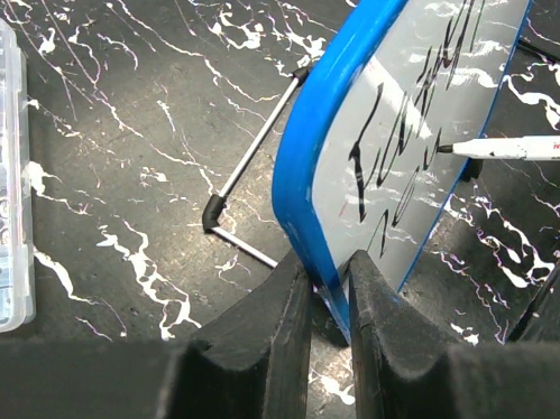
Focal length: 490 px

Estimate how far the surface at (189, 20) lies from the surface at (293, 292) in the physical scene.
approx 34.5cm
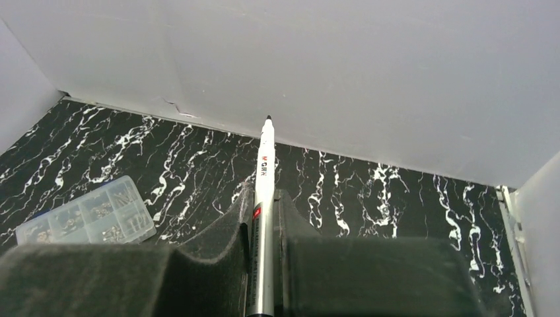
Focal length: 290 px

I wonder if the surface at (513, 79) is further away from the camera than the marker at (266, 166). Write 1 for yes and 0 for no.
1
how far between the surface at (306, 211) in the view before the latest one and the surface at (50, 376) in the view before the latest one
approx 5.9cm
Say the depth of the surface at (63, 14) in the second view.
59.5cm from the camera.
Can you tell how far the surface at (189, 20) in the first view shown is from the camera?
Estimated at 39.5cm.
